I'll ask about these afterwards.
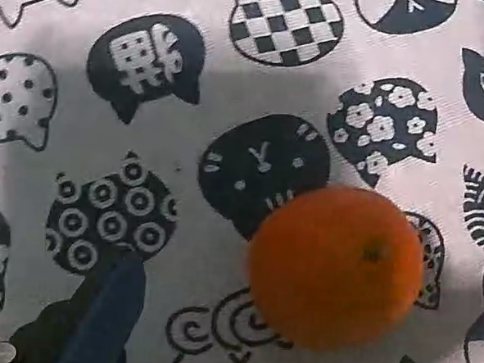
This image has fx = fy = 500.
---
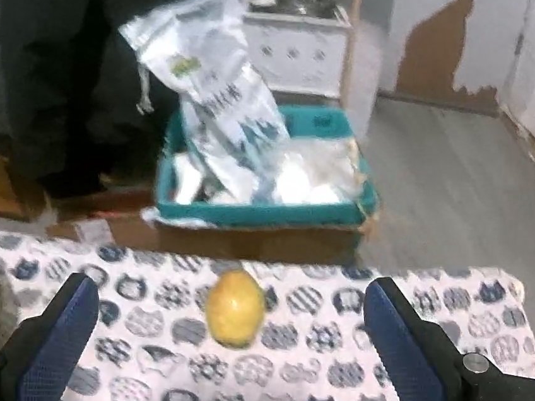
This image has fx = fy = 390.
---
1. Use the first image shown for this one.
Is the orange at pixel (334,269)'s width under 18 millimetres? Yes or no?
no
